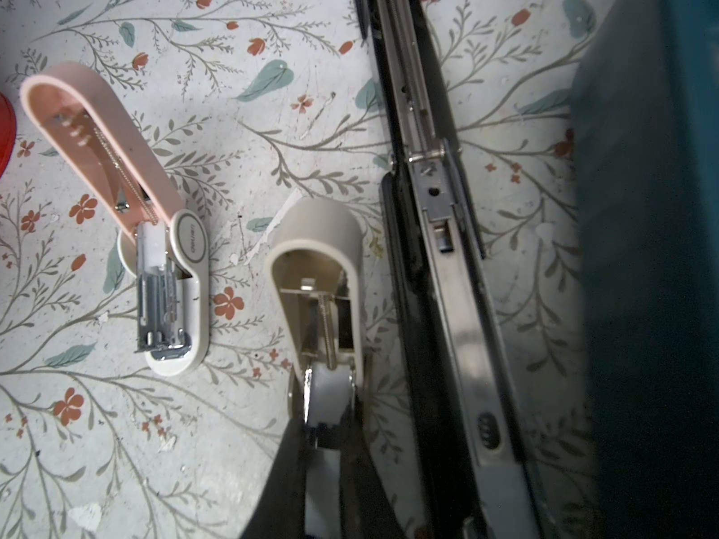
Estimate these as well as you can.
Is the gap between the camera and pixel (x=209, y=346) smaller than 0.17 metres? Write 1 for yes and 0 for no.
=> 1
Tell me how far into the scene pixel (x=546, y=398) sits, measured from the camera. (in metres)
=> 0.117 metres
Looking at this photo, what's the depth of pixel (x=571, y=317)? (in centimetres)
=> 12.2 centimetres
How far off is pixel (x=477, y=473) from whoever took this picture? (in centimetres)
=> 8.6 centimetres
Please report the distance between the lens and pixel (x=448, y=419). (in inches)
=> 3.8 inches
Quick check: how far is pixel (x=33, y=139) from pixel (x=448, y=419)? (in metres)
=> 0.269 metres
